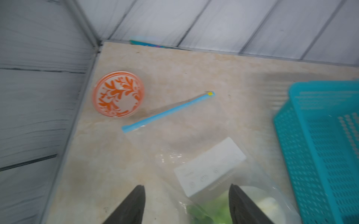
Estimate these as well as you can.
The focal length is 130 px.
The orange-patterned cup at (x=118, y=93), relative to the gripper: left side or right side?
left
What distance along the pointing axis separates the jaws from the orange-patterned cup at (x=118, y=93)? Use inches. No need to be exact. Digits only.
10
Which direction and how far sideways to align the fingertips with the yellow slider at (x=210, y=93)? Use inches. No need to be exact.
right by 3
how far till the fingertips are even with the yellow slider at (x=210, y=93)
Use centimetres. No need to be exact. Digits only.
30
